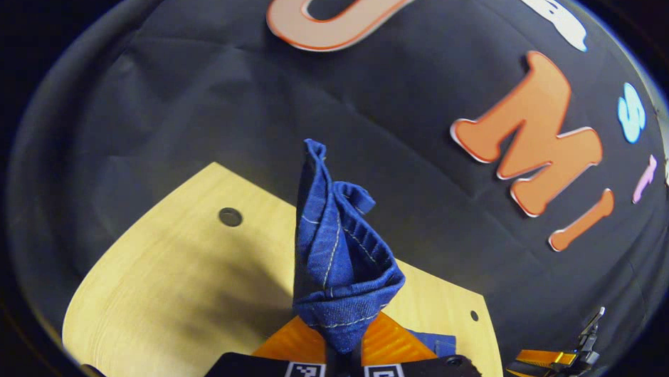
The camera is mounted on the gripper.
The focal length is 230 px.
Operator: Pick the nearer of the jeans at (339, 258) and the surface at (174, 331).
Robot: The jeans at (339, 258)
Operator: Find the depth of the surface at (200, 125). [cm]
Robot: 42.6cm
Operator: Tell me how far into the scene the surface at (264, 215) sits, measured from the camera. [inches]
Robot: 22.4in
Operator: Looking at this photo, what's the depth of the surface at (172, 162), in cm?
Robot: 48.2cm
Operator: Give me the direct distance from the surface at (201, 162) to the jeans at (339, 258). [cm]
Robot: 52.2cm
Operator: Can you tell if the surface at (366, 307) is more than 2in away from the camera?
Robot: Yes
